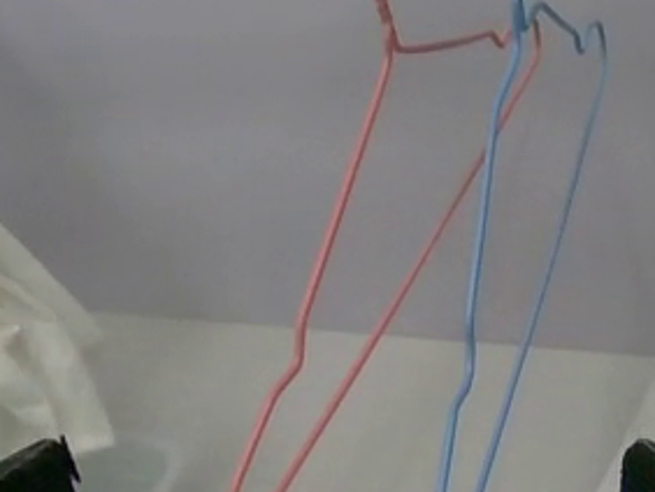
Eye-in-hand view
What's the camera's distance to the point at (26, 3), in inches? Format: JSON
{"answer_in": 34}
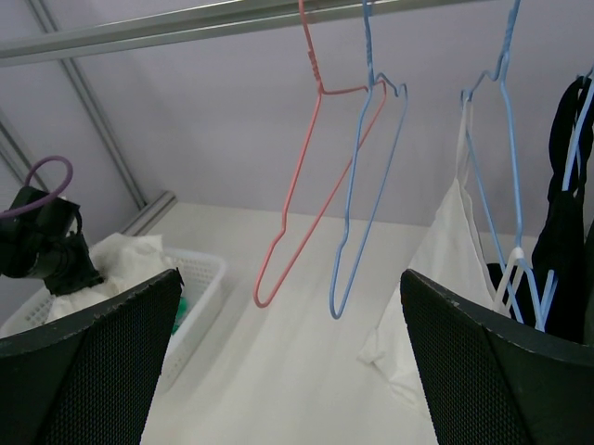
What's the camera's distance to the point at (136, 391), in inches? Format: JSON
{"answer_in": 4}
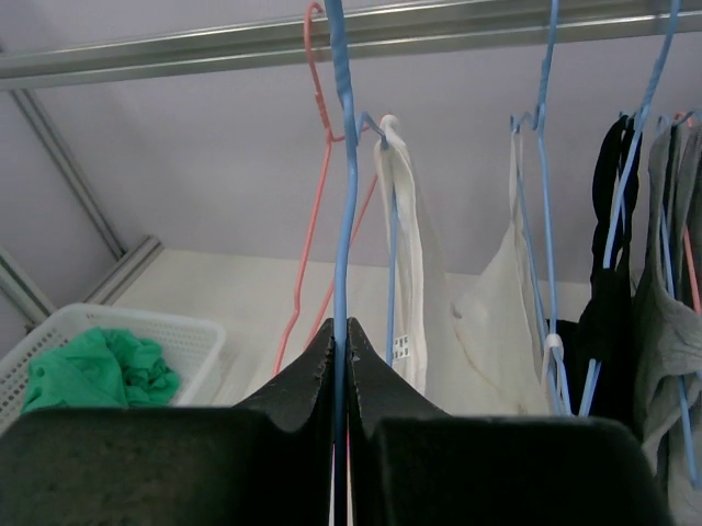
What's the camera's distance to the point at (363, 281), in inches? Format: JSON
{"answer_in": 33}
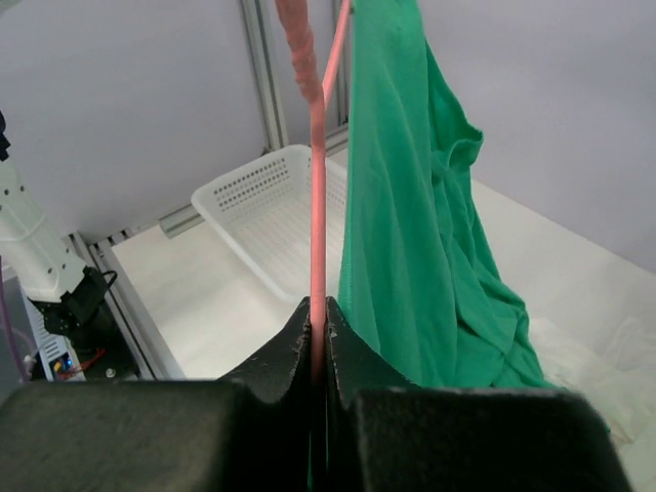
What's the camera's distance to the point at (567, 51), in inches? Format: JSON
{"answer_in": 24}
